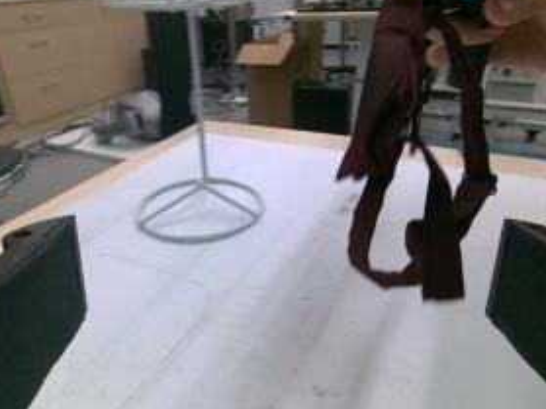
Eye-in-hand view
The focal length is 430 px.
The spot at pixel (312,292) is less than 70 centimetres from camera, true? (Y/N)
Y.

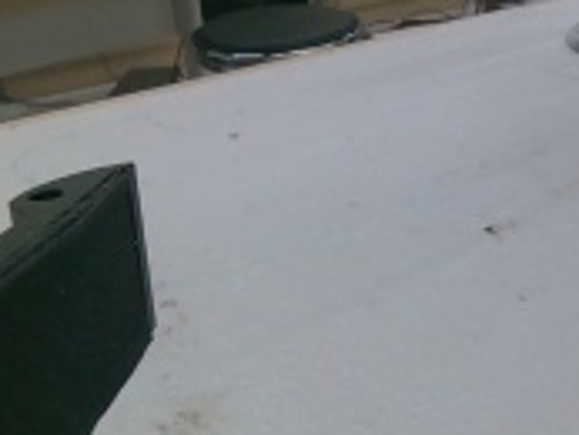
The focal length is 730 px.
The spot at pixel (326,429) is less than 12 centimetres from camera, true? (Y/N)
N.

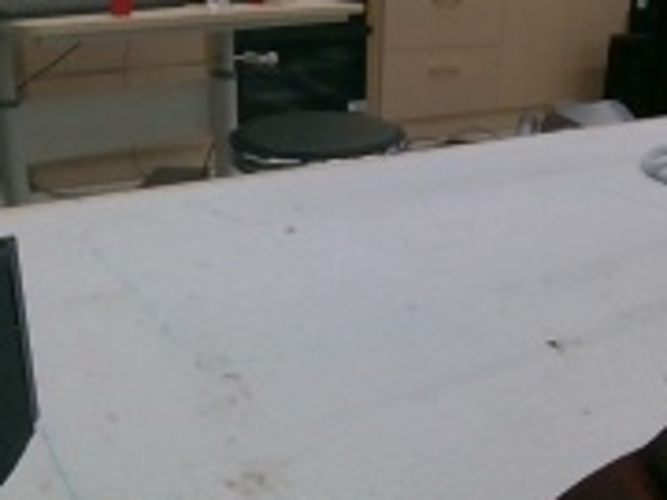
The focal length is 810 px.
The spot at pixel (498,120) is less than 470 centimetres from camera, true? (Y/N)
Y.

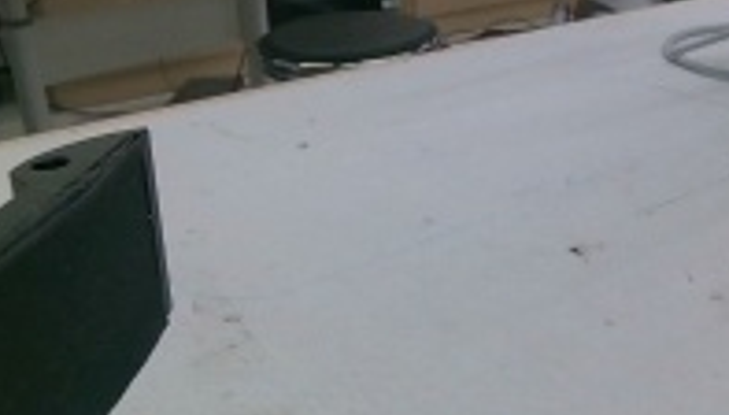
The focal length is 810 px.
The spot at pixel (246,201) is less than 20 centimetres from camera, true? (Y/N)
N.

